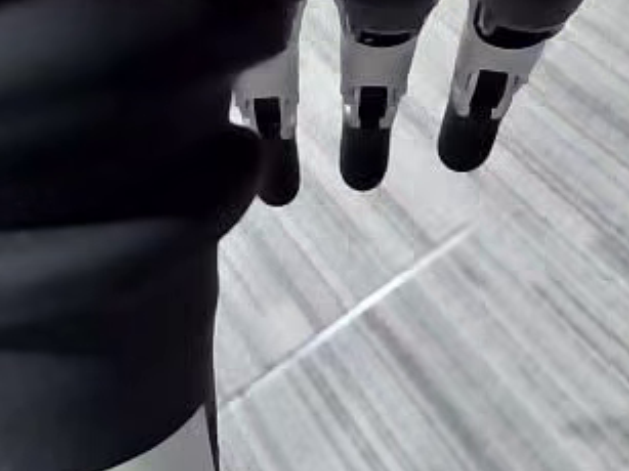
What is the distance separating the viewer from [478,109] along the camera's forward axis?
0.525ft

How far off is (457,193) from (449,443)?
23.3 centimetres

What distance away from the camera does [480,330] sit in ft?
1.714

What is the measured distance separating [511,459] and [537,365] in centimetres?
7.8

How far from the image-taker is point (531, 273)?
53.4 centimetres

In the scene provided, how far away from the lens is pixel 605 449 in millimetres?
453

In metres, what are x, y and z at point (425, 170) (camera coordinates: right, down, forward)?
(0.109, -0.064, 0.617)

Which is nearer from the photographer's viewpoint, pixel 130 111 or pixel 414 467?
pixel 130 111

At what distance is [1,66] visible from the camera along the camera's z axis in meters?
0.045

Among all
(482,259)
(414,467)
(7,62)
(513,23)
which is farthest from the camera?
(482,259)

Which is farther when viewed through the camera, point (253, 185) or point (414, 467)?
point (414, 467)

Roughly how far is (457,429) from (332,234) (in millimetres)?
222

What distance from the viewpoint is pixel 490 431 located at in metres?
0.482

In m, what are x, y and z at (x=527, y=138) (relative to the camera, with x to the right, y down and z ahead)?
(0.204, -0.093, 0.597)

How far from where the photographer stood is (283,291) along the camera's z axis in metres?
0.601

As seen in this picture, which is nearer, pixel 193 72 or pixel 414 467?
pixel 193 72

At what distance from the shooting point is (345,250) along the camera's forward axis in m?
0.602

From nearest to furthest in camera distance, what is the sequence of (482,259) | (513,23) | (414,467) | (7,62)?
1. (7,62)
2. (513,23)
3. (414,467)
4. (482,259)

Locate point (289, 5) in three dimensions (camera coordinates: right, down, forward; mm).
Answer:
(-3, -25, 68)

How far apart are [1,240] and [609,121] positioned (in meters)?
0.614

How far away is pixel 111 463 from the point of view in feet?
0.197

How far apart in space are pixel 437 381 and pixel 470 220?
15.6 cm
